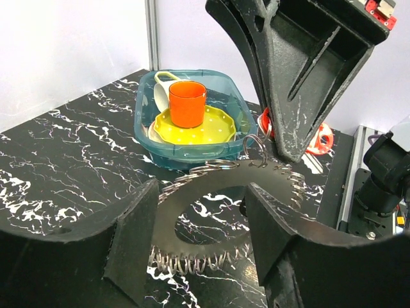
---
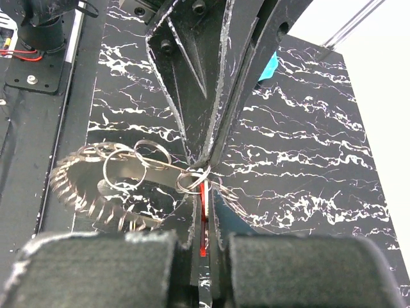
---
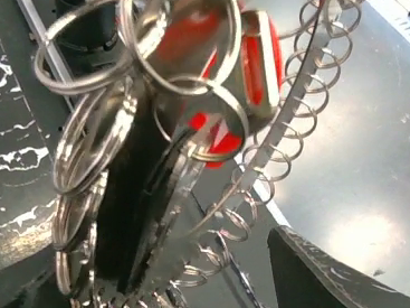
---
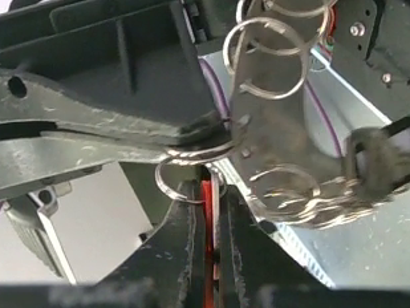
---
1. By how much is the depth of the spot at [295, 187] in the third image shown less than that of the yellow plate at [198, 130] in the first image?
17.2cm
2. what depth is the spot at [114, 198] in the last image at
279.4cm
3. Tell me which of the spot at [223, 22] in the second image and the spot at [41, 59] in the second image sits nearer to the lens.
The spot at [223, 22] in the second image
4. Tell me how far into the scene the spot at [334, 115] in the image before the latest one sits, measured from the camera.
50.4cm
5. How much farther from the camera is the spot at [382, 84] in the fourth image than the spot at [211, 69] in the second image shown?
37.6cm
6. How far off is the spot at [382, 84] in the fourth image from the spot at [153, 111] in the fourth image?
39.7cm
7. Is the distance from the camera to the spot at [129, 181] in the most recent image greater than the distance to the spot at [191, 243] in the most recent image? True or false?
True
